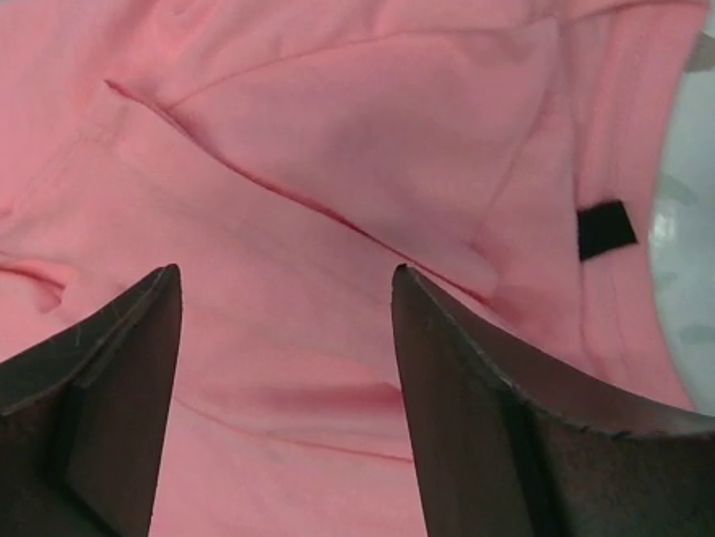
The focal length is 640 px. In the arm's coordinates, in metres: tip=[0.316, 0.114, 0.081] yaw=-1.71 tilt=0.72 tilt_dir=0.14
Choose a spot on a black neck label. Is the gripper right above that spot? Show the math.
Black neck label: pixel (603, 230)
Where the gripper would land: (333, 225)
Gap right in the picture ≈ 0.084 m
Gap up in the picture ≈ 0.002 m
Picture right, in the arm's axes = (cos(yaw), sin(yaw)) = (cos(-1.71), sin(-1.71)) = (-0.139, -0.990)
Picture up, in the arm's axes = (-sin(yaw), cos(yaw)) = (0.990, -0.139)
Move = gap right × picture right + gap up × picture up = 0.084 × (-0.139, -0.990) + 0.002 × (0.990, -0.139) = (-0.010, -0.083) m
Target = tip + move = (0.316, 0.114) + (-0.010, -0.083) = (0.306, 0.031) m
Distance to move = √((-0.010)² + (-0.083)²) = 0.084 m
Lined up (within 0.02 m)? 0.084 ≥ 0.02, so no
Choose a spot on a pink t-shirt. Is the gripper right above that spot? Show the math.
Pink t-shirt: pixel (327, 100)
Where the gripper would land: (333, 225)
Gap right in the picture ≈ -0.004 m
Gap up in the picture ≈ 0.041 m
Picture right, in the arm's axes = (cos(yaw), sin(yaw)) = (cos(-1.71), sin(-1.71)) = (-0.139, -0.990)
Picture up, in the arm's axes = (-sin(yaw), cos(yaw)) = (0.990, -0.139)
Move = gap right × picture right + gap up × picture up = -0.004 × (-0.139, -0.990) + 0.041 × (0.990, -0.139) = (0.041, -0.002) m
Target = tip + move = (0.316, 0.114) + (0.041, -0.002) = (0.357, 0.112) m
Distance to move = √(0.041² + (-0.002)²) = 0.041 m
Lined up (within 0.02 m)? 0.041 ≥ 0.02, so no
